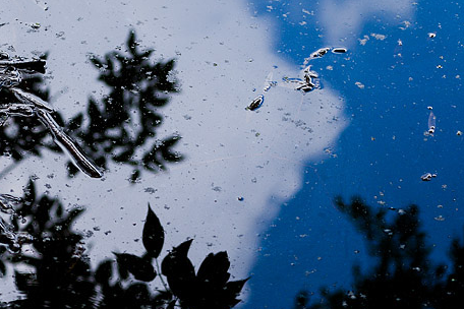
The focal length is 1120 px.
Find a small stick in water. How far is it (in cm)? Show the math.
Location: (68, 145)
Edges: (38, 110), (97, 177)
Apparent size = √((97 − 38)² + (177 − 110)²) = 89 px
Physical size ≈ 7.0 cm
Distance = focal length × physical size / apparent size = 1120 × 7.0 / 89 = 88.1 cm
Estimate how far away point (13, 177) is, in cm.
85.5
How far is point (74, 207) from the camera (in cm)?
84.1
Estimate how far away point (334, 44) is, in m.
0.98
